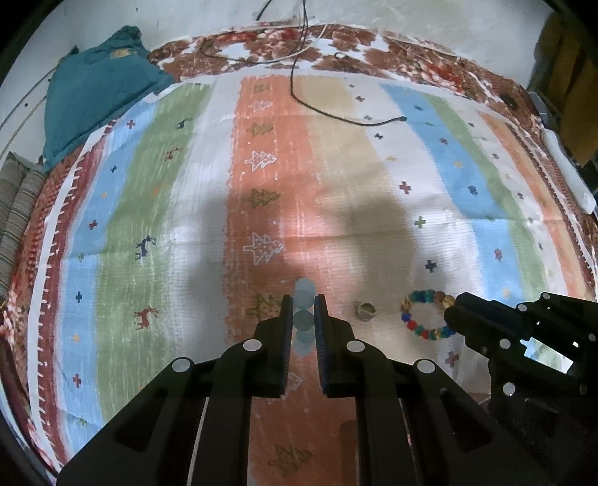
- Give the 3D distance separating pixel <167, 282> and the striped cloth seen at <373, 168>. I need it in cm. Roughly is fine.
- ~29 centimeters
- How far away from the viewer does pixel <222, 217> sit in cm? Roughly is fine.
- Close to 24 centimeters.
- Which is the more distant of pixel <167, 282> and the striped cloth seen at <373, 168>?
- It's the striped cloth seen at <373, 168>.
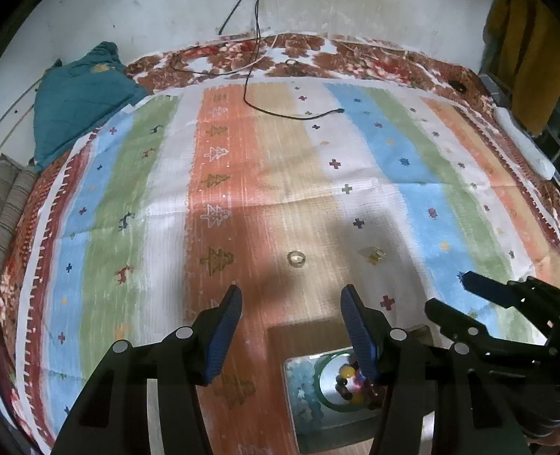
- Give the 3D distance separating pixel <360, 316> and pixel <118, 274>. I need it in cm. Roughly is fine.
- ~30 centimeters
- How far away from the viewer does pixel <118, 274> sit in cm? Roughly is fine.
- Close to 24 centimeters.
- Which is the more distant of pixel <197, 94> and pixel <380, 132>?
- It's pixel <197, 94>.
